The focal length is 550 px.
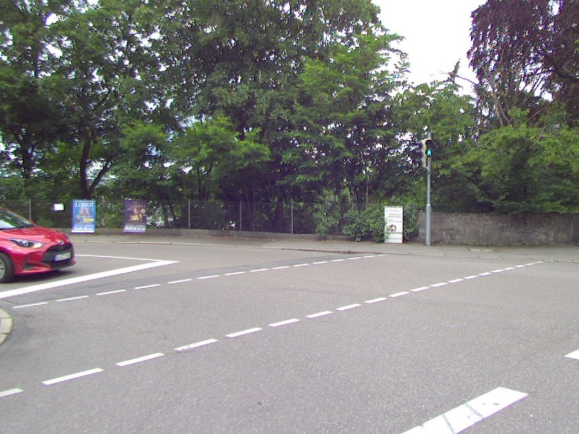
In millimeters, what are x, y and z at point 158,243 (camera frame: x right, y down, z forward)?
(-4342, 826, 18447)

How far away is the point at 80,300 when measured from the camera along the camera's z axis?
8984 mm

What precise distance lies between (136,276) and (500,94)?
57.6ft

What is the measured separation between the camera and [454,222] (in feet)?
58.3

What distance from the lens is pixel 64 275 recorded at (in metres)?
11.6

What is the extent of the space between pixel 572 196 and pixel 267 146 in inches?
392

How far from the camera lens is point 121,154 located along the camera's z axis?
22.1 metres

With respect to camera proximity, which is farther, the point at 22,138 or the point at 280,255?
the point at 22,138

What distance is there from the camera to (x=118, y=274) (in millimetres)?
11661

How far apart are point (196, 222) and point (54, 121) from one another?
703 cm

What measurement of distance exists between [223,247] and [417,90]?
10.2 meters

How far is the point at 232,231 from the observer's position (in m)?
19.8

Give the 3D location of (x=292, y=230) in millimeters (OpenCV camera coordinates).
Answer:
(153, 529, 22605)

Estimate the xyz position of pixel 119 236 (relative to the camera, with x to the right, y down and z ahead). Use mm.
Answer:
(-6065, 667, 19877)

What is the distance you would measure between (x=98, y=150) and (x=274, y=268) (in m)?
16.5

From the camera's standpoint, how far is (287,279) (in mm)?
10713

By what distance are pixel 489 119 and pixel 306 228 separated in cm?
905

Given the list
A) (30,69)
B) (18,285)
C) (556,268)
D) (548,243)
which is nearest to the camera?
(18,285)

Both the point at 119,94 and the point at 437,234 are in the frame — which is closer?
the point at 437,234

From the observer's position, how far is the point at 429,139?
55.7ft

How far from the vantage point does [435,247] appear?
16604 mm

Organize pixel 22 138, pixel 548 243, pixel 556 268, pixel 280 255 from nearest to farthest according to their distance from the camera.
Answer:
pixel 556 268 < pixel 280 255 < pixel 548 243 < pixel 22 138

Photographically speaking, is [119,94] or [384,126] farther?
[119,94]
